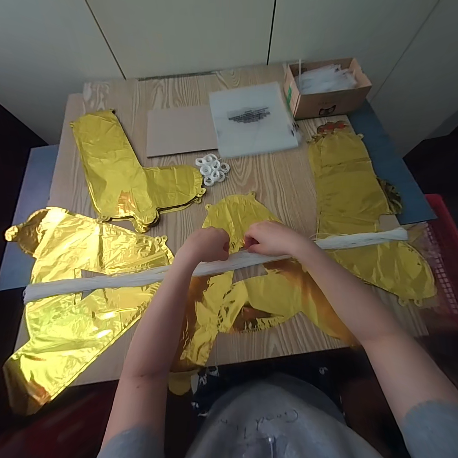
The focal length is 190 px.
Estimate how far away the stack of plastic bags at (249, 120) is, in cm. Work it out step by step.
Edges: (216, 141), (297, 127)
Physical size: about 22.4 cm
Apparent size = sqrt((297 - 216)^2 + (141 - 127)^2) = 82 px
Depth = focal length * physical size / apparent size = 190 * 22.4 / 82 = 51.9 cm
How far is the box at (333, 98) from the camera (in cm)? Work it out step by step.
Edges: (284, 93), (371, 82)
Physical size: about 23.4 cm
Apparent size = sqrt((371 - 284)^2 + (93 - 82)^2) = 88 px
Depth = focal length * physical size / apparent size = 190 * 23.4 / 88 = 50.5 cm
